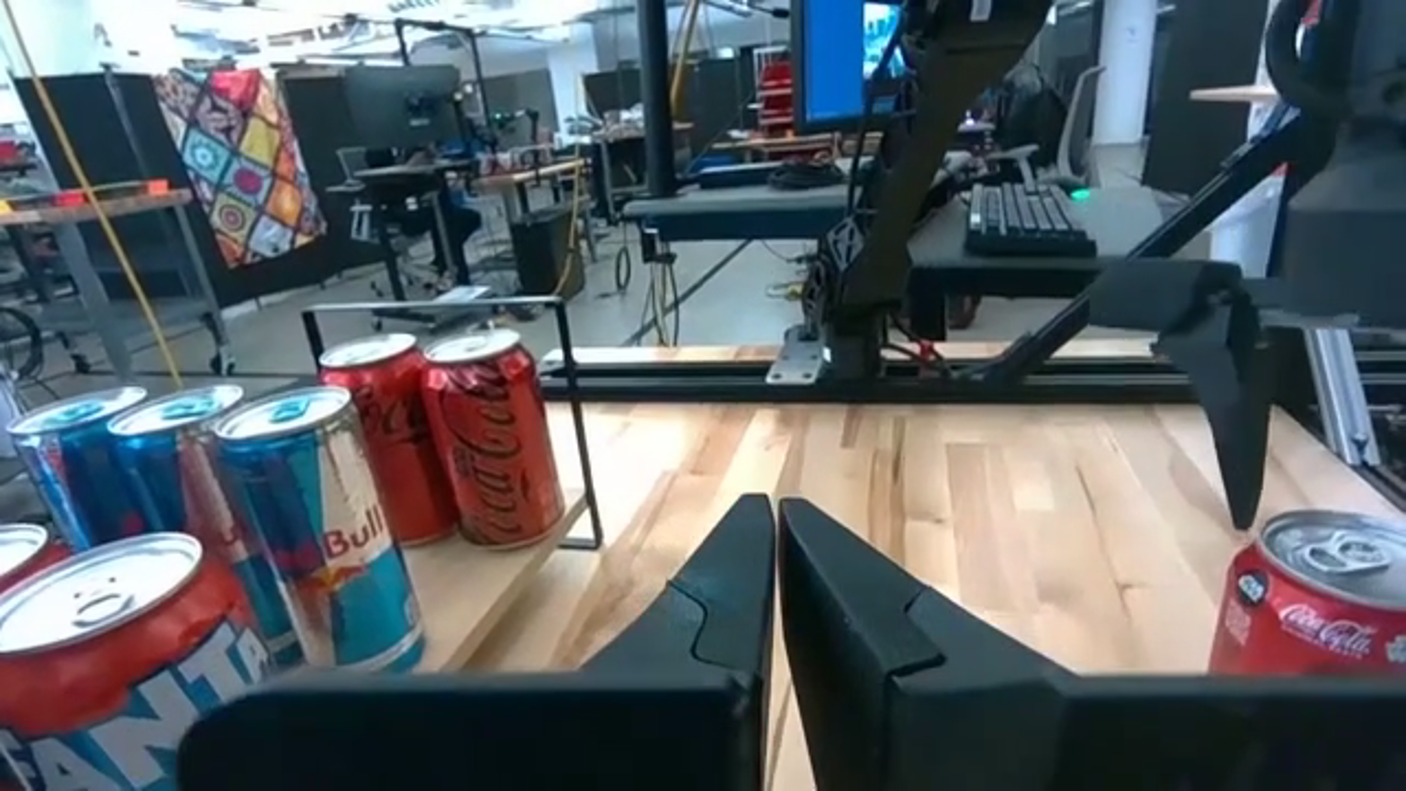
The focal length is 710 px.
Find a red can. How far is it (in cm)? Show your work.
Position in the image: (486, 407)
Edge pixels: (469, 336), (516, 546)
Size in pixels = sqrt((516 - 469)^2 + (546 - 336)^2) = 215 px
True size: about 12.7 cm
Distance = focal length * true size / size in pixels = 710 * 12.7 / 215 = 41.9 cm
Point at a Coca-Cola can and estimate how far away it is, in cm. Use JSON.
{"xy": [1310, 622], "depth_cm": 22.4}
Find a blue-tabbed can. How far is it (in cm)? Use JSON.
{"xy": [60, 436], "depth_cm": 31.2}
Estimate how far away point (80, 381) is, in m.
3.49
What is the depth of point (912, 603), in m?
0.07
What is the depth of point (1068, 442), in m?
0.57
